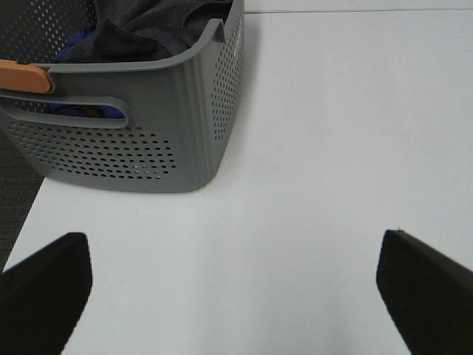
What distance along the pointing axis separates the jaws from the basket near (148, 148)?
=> 25cm along the approach axis.
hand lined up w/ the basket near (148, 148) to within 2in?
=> no
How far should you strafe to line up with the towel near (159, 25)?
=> Looks like 10cm left.
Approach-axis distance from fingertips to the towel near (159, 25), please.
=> About 43cm.
